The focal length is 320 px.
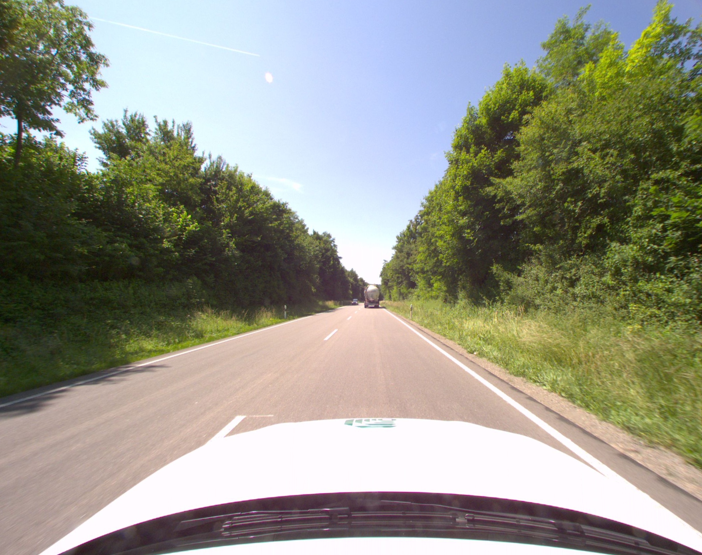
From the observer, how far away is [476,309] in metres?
18.3

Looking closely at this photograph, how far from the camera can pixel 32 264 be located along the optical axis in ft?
40.2

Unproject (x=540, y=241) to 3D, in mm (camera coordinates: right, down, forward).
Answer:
(9100, -1679, 15075)

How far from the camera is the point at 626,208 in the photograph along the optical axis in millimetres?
9605

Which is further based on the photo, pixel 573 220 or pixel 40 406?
pixel 573 220

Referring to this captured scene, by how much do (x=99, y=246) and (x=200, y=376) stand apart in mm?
9698

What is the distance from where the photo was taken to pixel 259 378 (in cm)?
635

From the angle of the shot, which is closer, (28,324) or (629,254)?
(629,254)

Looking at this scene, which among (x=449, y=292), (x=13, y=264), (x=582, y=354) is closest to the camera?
(x=582, y=354)

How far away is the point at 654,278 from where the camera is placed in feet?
26.9

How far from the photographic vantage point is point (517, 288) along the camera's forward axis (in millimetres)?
13983

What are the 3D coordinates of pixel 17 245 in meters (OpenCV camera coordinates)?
(-10.34, -0.96, 10.58)

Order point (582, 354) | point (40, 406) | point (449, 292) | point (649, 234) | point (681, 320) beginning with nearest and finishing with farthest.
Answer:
point (40, 406)
point (582, 354)
point (681, 320)
point (649, 234)
point (449, 292)

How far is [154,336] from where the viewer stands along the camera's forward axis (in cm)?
1305

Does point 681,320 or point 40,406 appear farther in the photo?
point 681,320

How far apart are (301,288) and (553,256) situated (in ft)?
133

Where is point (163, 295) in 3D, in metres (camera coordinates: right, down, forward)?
(-9.61, 0.94, 16.97)

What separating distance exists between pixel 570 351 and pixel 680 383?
2.62 m

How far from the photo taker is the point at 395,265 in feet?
193

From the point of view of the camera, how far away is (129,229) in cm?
1688

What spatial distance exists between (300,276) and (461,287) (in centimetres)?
2838

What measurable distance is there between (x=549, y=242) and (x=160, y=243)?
1981 centimetres

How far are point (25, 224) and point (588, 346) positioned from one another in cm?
1824
